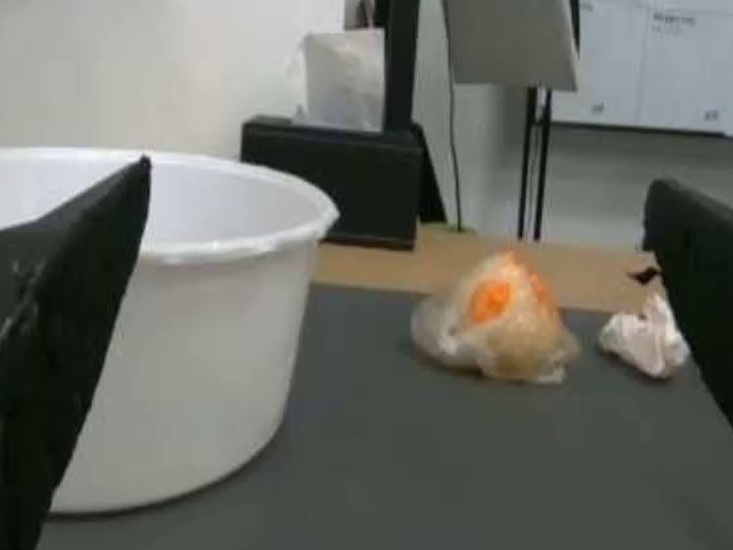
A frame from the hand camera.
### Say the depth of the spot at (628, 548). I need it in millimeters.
That's 293 millimeters.

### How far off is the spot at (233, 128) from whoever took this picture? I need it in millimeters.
Depth: 822 millimeters.

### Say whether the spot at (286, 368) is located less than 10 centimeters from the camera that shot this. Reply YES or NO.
NO

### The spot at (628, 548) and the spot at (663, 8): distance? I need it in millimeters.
Roughly 2915 millimeters in a straight line.

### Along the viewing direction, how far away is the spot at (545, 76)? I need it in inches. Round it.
About 74 inches.

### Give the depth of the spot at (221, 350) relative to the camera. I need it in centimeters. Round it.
Looks like 27 centimeters.

